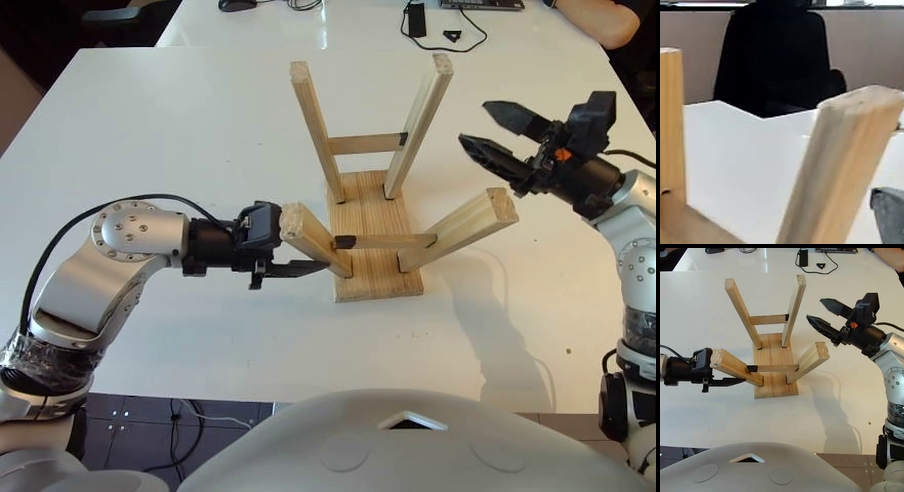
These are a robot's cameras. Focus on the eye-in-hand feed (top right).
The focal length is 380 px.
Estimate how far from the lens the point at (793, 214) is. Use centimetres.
12.5 cm
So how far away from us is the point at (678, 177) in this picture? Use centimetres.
22.5 cm
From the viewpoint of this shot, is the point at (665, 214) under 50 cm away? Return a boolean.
True
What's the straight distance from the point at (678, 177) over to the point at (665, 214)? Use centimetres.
2.4 cm
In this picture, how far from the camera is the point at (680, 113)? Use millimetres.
214 mm
